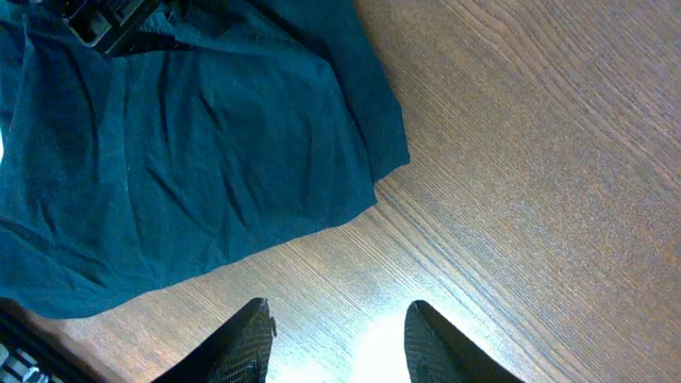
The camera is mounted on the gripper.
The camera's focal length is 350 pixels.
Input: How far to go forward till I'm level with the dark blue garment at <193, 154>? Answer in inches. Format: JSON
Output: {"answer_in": 7.8}
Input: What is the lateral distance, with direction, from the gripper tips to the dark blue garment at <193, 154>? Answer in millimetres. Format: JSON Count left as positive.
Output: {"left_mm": 121}
